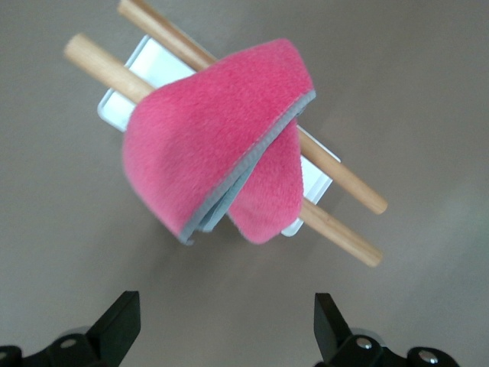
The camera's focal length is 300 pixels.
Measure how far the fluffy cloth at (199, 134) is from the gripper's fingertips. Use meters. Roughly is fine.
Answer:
0.09m
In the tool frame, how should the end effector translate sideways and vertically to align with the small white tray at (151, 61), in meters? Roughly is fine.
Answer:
left by 0.08m, up by 0.17m
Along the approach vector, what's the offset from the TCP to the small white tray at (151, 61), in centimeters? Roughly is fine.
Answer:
13cm
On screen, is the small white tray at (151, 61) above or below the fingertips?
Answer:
above
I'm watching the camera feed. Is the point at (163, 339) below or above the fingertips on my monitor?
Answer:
below
